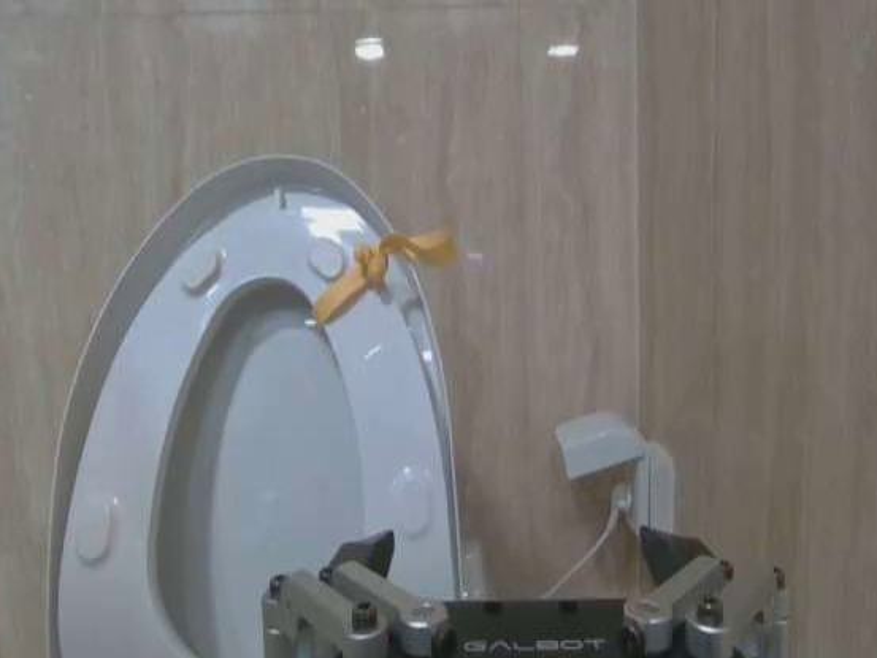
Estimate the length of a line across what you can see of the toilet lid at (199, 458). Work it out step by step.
Actual span ≈ 39.1 cm
Endpoints: (57, 458), (451, 458)
Span in the image = 451 - 57 = 394 px
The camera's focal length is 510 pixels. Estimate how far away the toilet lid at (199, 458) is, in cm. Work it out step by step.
Distance from the camera = focal length × actual span / span in the image = 510 × 39.1 / 394 = 50.6 cm
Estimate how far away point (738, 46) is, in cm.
49.5
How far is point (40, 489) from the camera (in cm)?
76.4
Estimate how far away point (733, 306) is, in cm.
51.3
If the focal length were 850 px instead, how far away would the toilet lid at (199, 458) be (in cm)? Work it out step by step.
Distance from the camera = focal length × actual span / span in the image = 850 × 39.1 / 394 = 84.4 cm
